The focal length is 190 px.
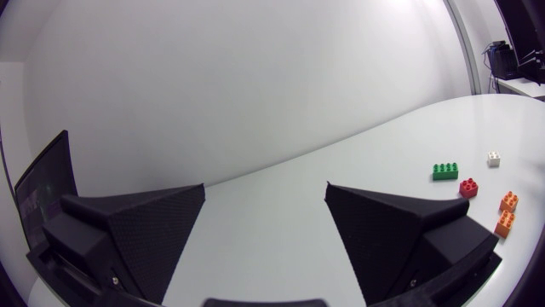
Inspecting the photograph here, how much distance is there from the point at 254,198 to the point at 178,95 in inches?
20.59

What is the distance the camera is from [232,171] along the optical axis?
2.664 feet

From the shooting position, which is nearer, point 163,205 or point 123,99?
point 163,205

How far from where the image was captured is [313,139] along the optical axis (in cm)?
78.7

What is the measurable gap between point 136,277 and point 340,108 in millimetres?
826

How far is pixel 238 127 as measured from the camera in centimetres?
77.6

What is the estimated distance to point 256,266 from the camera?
0.284 meters

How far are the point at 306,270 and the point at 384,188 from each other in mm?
243

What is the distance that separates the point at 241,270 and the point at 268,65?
2.261ft

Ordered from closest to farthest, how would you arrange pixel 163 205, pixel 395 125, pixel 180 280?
pixel 163 205, pixel 180 280, pixel 395 125

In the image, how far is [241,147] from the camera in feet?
2.599

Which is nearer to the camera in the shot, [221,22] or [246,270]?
[246,270]

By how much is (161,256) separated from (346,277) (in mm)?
250

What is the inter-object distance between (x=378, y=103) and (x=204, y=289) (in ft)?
2.973

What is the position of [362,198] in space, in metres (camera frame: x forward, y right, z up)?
(0.073, 0.043, -0.026)

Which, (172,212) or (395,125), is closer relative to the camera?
(172,212)

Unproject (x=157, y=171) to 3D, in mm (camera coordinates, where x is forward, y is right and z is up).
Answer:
(813, -506, -157)

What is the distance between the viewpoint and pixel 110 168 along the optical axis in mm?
812

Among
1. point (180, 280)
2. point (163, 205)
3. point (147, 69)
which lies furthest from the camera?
point (147, 69)

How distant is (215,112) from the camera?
0.762 meters

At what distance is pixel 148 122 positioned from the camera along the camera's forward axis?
767 mm

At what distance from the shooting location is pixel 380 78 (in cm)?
73.5

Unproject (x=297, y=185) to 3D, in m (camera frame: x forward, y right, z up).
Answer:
(0.542, 0.098, -0.135)
